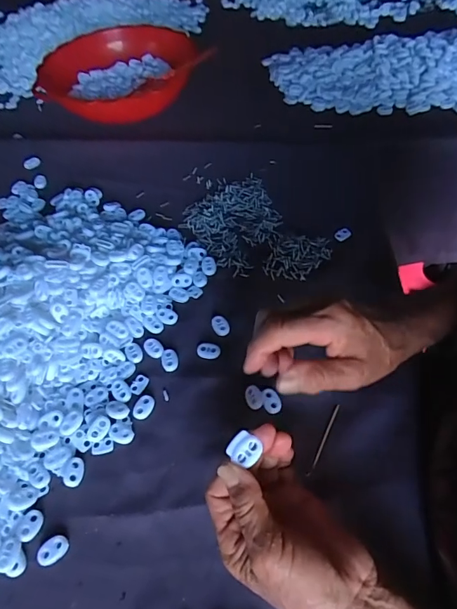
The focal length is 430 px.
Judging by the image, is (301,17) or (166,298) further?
(301,17)

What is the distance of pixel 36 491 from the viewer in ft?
1.13

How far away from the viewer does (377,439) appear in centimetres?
35.3

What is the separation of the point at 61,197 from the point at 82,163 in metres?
0.07

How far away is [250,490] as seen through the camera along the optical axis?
0.26 m

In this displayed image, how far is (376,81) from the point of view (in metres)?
0.67

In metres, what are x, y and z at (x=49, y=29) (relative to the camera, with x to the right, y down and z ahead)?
(-0.336, -0.515, 0.812)

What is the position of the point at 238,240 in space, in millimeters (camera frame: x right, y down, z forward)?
(12, -74, 501)

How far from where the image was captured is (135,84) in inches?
26.73

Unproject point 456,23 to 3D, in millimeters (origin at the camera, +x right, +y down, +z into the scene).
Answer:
(411, -509, 784)

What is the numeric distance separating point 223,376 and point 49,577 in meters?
0.20

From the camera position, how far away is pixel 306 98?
2.236 ft

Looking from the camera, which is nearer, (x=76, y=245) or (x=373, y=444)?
(x=373, y=444)

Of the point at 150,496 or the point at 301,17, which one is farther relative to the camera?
the point at 301,17

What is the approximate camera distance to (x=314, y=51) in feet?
2.40

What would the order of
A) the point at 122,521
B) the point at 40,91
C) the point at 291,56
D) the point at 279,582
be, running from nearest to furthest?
the point at 279,582, the point at 122,521, the point at 40,91, the point at 291,56

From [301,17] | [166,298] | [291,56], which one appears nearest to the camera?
[166,298]

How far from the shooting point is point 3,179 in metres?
0.58

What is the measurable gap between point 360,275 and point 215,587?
31.5 cm

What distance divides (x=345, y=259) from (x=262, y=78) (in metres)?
0.42

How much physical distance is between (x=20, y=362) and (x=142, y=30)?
0.58 m

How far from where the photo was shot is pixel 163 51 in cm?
71.4

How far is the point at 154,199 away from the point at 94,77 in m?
0.34
